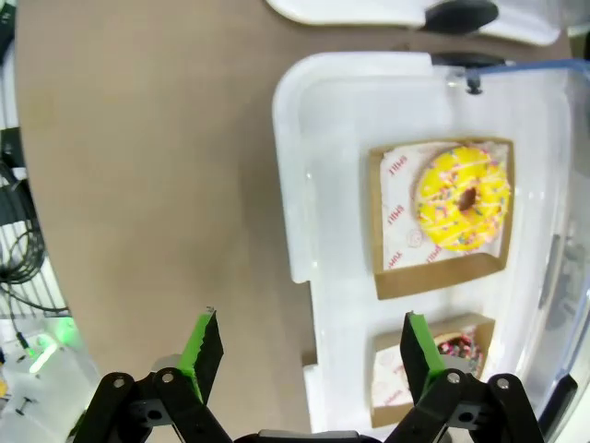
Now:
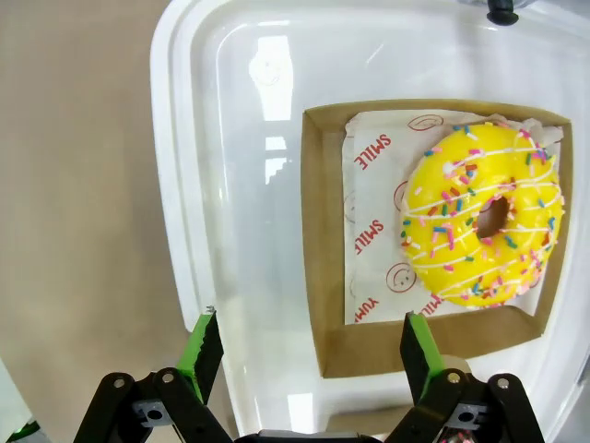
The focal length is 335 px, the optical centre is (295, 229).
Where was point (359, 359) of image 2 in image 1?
[397, 289]
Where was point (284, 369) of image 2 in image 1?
[346, 305]
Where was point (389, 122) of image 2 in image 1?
[407, 149]
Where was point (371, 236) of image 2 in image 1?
[397, 215]
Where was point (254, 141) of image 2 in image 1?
[331, 163]
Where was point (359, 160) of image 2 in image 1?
[389, 171]
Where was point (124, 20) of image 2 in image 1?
[230, 77]
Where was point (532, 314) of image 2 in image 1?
[497, 256]
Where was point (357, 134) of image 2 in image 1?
[388, 156]
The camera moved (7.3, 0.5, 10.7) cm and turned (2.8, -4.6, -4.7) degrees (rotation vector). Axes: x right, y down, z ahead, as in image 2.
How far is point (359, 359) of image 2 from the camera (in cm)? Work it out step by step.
Same point in image 1: (397, 289)
Lens distortion: too large to triangulate
Depth: about 16.7 cm
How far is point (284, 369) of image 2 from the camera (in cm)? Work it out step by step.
Same point in image 1: (346, 305)
Lens distortion: too large to triangulate
Depth: about 19.6 cm
